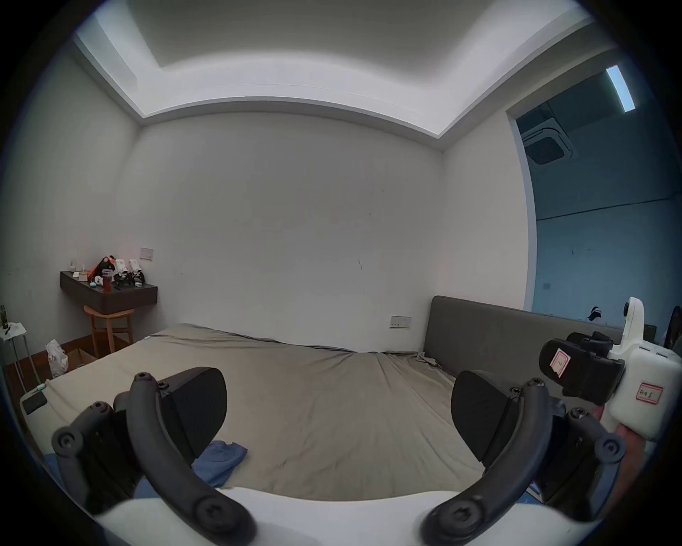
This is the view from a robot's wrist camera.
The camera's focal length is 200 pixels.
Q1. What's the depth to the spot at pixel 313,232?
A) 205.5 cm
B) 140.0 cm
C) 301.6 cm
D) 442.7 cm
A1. B

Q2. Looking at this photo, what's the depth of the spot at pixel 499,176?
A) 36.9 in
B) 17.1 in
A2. A

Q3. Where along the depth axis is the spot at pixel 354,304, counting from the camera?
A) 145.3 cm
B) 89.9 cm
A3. A

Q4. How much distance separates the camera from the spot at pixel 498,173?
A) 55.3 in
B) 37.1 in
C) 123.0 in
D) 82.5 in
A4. B

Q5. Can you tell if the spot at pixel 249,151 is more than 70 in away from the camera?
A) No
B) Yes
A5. A

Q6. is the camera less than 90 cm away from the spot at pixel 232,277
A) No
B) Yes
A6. A

